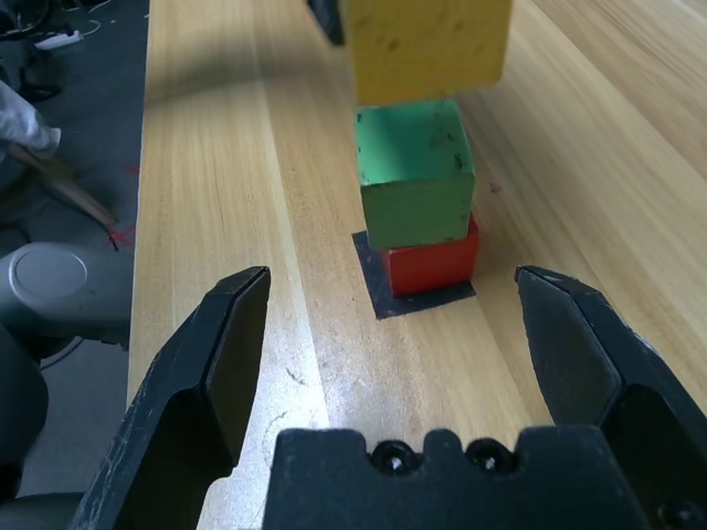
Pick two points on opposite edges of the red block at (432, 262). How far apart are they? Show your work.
True span ≈ 4.2 cm
Opposite edges: (388, 280), (478, 245)
Span in the image = √((478 - 388)² + (280 - 245)²) = 97 px
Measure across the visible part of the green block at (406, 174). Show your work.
True span ≈ 3.8 cm
Opposite edges: (360, 180), (472, 167)
Span in the image = √((472 - 360)² + (180 - 167)²) = 113 px
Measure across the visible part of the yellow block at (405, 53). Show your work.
True span ≈ 3.9 cm
Opposite edges: (350, 53), (504, 53)
Span in the image = 504 - 350 = 154 px
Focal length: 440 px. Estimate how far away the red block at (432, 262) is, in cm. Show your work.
Distance from the camera = focal length × true span / span in the image = 440 × 4.2 / 97 = 19.1 cm
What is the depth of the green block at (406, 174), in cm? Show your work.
Distance from the camera = focal length × true span / span in the image = 440 × 3.8 / 113 = 14.8 cm
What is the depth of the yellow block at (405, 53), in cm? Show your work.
Distance from the camera = focal length × true span / span in the image = 440 × 3.9 / 154 = 11.1 cm
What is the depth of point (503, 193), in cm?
23.7
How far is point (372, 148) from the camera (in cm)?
15.7
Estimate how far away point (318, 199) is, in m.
0.252
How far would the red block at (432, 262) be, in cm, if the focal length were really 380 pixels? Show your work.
Distance from the camera = focal length × true span / span in the image = 380 × 4.2 / 97 = 16.5 cm
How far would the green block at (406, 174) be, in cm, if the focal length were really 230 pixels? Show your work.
Distance from the camera = focal length × true span / span in the image = 230 × 3.8 / 113 = 7.7 cm
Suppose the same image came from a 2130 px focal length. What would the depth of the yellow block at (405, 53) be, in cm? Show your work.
Distance from the camera = focal length × true span / span in the image = 2130 × 3.9 / 154 = 53.9 cm
